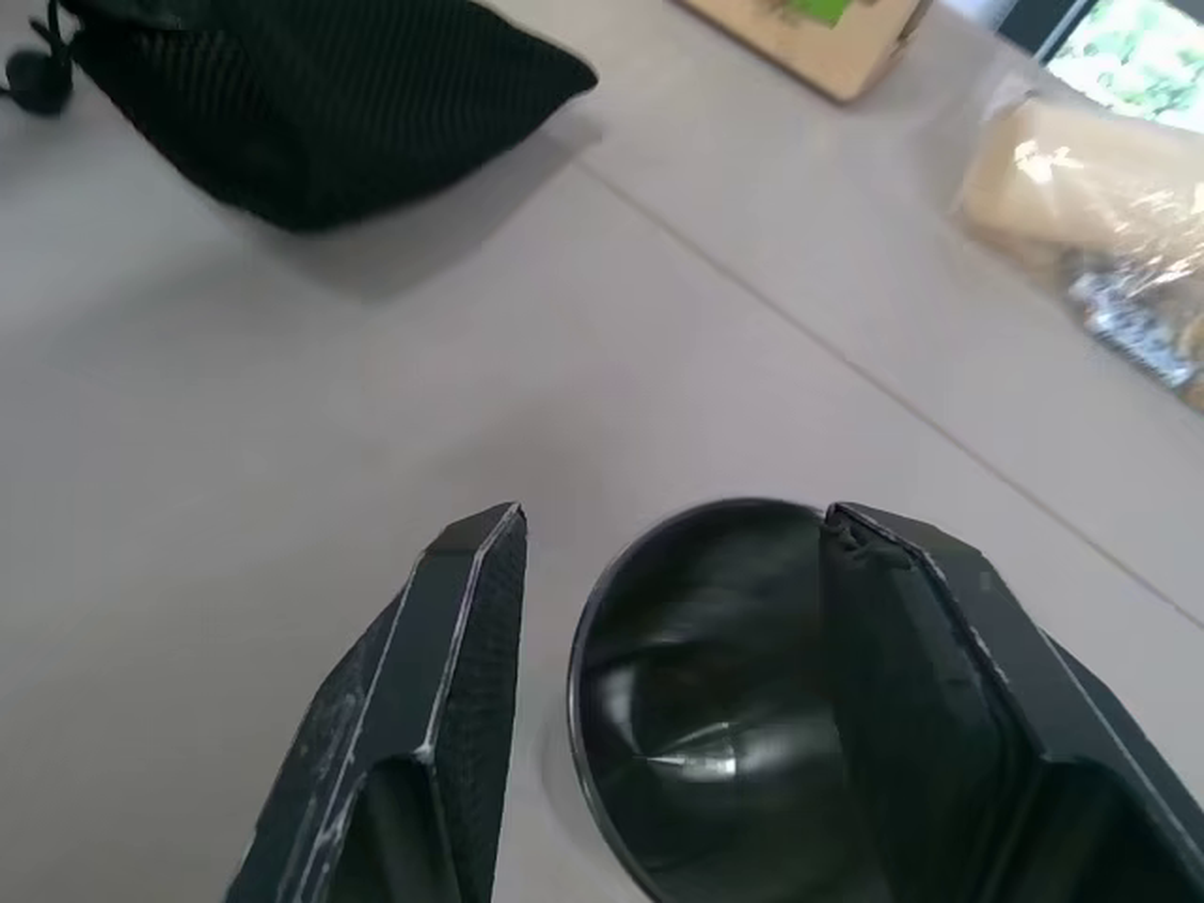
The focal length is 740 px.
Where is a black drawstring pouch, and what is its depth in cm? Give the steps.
Location: (411, 104)
Edges: (126, 115), (548, 115)
Apparent span = 548 - 126 = 422 px
Real span ≈ 13.1 cm
Depth = focal length × real span / apparent span = 740 × 13.1 / 422 = 23.0 cm
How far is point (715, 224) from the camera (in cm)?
29.2
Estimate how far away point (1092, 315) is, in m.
0.329
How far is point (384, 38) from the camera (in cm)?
23.1
